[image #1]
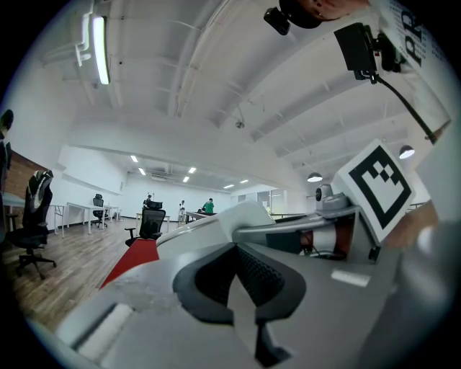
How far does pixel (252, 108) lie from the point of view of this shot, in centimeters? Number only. 222
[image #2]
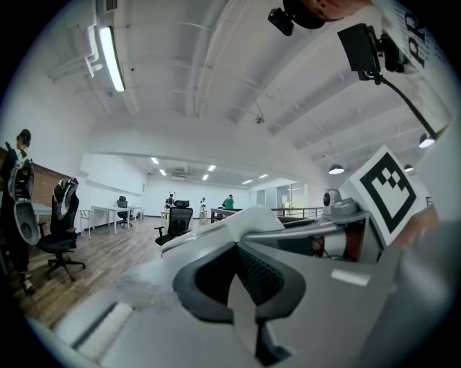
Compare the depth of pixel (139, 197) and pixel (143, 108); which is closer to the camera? pixel (143, 108)
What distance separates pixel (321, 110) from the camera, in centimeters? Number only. 194
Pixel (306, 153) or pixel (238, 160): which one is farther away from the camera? pixel (306, 153)
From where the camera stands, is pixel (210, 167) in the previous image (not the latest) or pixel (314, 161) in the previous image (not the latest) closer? pixel (210, 167) in the previous image (not the latest)
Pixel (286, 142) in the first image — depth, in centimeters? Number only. 336
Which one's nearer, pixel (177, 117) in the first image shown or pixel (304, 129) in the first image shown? pixel (177, 117) in the first image shown
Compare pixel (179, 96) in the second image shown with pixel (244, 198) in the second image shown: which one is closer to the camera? pixel (179, 96) in the second image shown
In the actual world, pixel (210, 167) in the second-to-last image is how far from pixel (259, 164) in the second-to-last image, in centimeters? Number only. 166
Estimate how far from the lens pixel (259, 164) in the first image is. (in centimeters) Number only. 343
